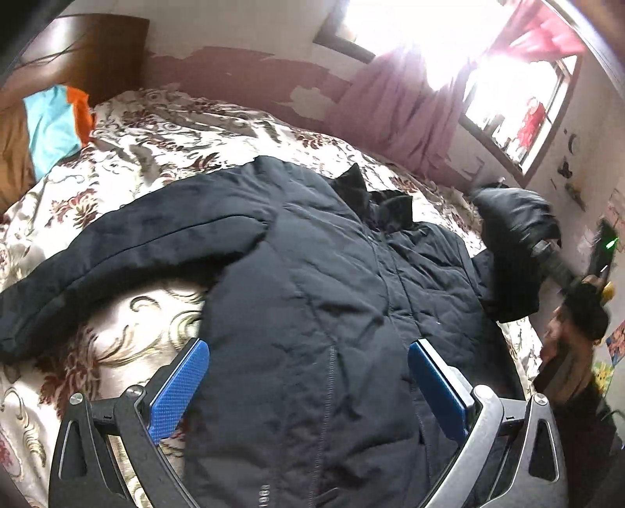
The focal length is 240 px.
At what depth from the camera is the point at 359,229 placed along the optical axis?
436 mm

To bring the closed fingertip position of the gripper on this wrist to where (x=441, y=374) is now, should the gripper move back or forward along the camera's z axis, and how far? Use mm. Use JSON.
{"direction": "back", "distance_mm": 52}

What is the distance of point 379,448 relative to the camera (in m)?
0.159

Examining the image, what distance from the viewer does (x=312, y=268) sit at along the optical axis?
268 mm

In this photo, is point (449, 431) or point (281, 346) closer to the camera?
point (449, 431)

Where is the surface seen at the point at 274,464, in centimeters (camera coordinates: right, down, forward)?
(-2.5, 13.8, 13.1)

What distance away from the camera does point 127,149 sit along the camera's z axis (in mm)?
456

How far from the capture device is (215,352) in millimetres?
157

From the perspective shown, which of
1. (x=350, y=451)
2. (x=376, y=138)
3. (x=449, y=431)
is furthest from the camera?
(x=376, y=138)

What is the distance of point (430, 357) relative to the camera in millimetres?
89

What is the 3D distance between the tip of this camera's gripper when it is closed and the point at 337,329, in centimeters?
10.9

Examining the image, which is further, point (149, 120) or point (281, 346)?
point (149, 120)

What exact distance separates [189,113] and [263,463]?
1009mm

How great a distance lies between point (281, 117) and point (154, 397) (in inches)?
49.09

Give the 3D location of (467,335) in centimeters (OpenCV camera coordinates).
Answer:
(27.4, 10.9, 34.1)

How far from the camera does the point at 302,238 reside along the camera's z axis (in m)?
0.290

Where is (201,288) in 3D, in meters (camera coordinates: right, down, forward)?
(-0.093, 0.014, 0.195)

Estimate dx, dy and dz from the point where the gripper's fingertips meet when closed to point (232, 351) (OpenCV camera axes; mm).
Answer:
(-55, 24, 32)

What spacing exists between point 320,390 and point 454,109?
143.5 centimetres

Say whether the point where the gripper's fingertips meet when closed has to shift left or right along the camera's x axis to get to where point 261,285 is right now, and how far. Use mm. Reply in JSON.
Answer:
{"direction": "left", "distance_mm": 41}

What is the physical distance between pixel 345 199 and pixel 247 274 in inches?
12.67

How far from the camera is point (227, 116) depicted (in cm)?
73.4

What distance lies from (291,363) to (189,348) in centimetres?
10.6

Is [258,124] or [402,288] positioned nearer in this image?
[402,288]

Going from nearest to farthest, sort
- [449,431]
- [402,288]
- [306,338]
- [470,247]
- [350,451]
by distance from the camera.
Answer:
[449,431]
[350,451]
[306,338]
[402,288]
[470,247]

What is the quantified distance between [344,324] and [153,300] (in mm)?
184

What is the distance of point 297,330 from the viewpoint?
0.676 feet
